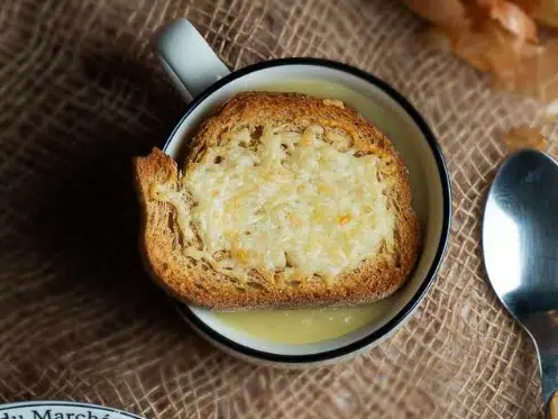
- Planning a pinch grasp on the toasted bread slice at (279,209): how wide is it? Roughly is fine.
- 0.09 m
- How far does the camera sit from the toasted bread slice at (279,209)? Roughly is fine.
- 0.60 m
